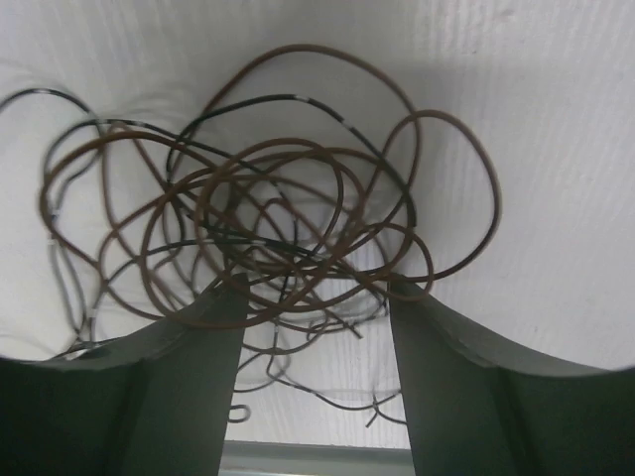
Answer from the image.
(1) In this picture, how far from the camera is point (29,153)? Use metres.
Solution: roughly 0.135 m
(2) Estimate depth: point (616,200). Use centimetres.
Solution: roughly 12.6 cm
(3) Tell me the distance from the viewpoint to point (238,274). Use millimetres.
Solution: roughly 142 mm
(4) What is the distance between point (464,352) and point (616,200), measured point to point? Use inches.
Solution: roughly 3.5 in
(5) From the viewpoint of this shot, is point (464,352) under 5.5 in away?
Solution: yes
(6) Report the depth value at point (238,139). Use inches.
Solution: roughly 4.8 in
